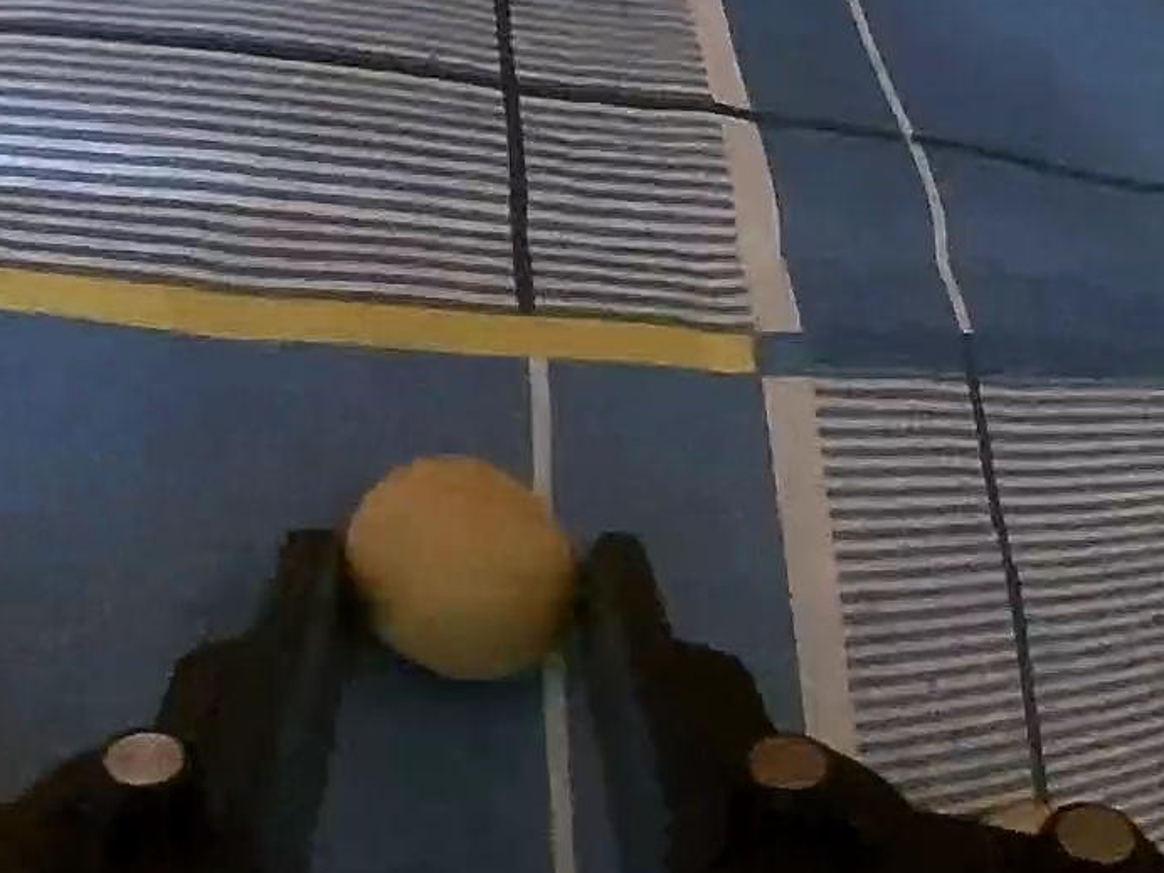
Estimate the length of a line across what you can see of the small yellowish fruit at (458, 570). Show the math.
True span ≈ 2.6 cm
Opposite edges: (458, 456), (458, 680)
Apparent span = 680 - 456 = 224 px
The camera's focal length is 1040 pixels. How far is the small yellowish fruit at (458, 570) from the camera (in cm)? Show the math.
Distance from the camera = focal length * true span / apparent span = 1040 * 2.6 / 224 = 12.1 cm
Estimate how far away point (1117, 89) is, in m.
0.20
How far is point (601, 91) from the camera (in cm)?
17.7
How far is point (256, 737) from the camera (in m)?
0.08
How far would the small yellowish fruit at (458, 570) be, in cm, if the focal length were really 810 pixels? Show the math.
Distance from the camera = focal length * true span / apparent span = 810 * 2.6 / 224 = 9.4 cm
